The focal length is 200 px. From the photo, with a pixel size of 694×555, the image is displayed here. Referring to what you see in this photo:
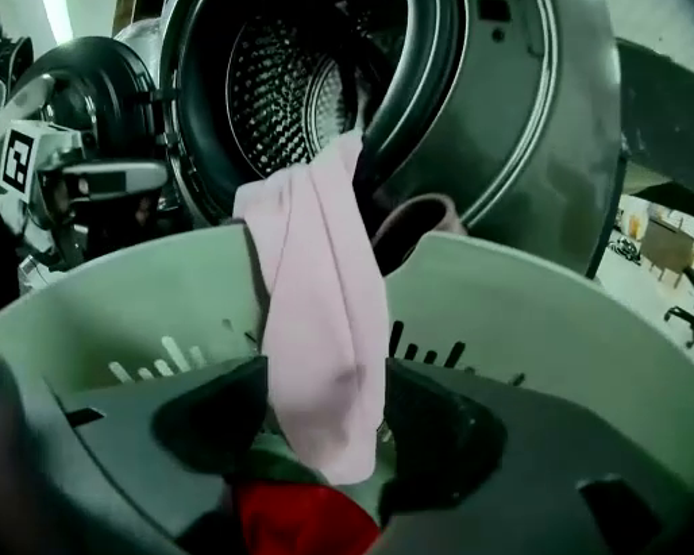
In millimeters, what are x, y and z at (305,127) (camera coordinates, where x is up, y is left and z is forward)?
(480, 124, 542)

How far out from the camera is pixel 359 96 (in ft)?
1.388

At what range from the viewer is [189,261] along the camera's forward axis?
9.8 centimetres

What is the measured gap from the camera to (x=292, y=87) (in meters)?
0.419

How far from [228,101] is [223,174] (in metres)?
0.157

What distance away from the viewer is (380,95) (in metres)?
0.434

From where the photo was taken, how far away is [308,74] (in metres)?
0.425

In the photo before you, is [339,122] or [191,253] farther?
[339,122]

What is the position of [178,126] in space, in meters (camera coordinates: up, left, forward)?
(0.242, 0.268, 0.210)

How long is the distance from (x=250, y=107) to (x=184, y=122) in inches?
9.07

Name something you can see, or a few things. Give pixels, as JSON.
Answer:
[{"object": "red cloth", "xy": [301, 540]}]

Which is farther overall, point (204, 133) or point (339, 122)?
point (339, 122)

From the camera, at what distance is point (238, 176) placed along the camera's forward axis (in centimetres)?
26.9

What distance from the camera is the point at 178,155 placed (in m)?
0.240

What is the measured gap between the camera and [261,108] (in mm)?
387

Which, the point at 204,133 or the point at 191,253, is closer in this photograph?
the point at 191,253

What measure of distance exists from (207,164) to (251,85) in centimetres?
29.1

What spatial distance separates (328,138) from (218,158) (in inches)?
16.29
